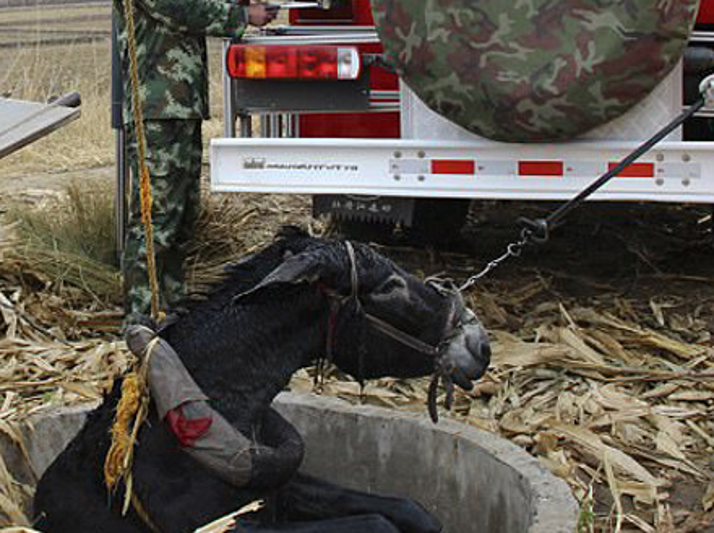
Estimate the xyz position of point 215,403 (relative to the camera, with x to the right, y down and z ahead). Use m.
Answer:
(-0.35, 0.33, 3.53)

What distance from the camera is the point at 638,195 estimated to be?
18.0 ft

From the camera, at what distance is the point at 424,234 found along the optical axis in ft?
24.3

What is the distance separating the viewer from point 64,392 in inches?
211

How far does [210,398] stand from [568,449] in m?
1.69

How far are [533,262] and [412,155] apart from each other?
1834mm

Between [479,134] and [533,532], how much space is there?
2.29 m

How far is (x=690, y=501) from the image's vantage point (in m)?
4.49

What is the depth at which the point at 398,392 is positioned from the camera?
5.32 m

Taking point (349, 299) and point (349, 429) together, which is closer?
point (349, 299)

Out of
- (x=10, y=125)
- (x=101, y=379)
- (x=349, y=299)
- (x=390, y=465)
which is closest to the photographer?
(x=349, y=299)

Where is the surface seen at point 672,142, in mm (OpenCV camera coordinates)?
(1213, -477, 5472)

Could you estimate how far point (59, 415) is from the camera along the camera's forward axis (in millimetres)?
4301

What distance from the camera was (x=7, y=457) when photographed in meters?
4.20

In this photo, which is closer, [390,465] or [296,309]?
[296,309]

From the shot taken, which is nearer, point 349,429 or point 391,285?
point 391,285

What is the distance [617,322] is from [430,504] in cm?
207

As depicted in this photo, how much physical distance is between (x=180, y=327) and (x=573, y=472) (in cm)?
154

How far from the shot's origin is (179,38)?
614 cm

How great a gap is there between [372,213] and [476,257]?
150 cm

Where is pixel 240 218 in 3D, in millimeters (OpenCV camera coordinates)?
(-617, -255, 7637)

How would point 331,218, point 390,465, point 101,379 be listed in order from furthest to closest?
point 331,218 > point 101,379 > point 390,465

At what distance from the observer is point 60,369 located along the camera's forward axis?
18.6 ft
